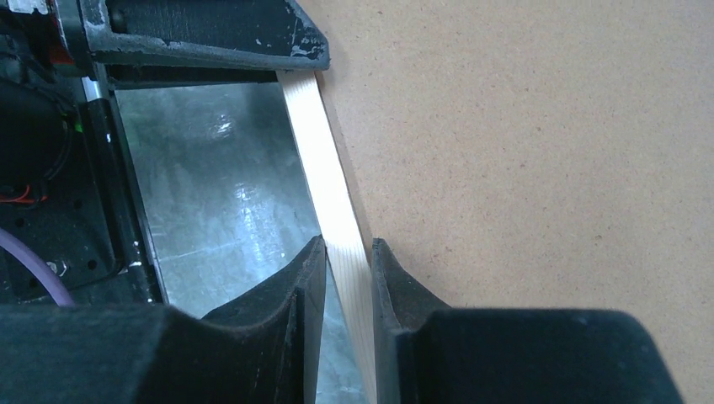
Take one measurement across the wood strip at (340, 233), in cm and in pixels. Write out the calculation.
Physical size ≈ 1.3 cm
Opposite edges: (324, 238), (358, 229)
Size in pixels = √((358 - 324)² + (238 - 229)²) = 35 px
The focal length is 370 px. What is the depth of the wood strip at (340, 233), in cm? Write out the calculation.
Distance from the camera = focal length × physical size / size in pixels = 370 × 1.3 / 35 = 13.7 cm
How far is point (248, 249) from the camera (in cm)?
23.5
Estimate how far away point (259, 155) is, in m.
0.239
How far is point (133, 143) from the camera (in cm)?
24.5
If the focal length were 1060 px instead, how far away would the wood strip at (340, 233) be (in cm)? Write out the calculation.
Distance from the camera = focal length × physical size / size in pixels = 1060 × 1.3 / 35 = 39.4 cm
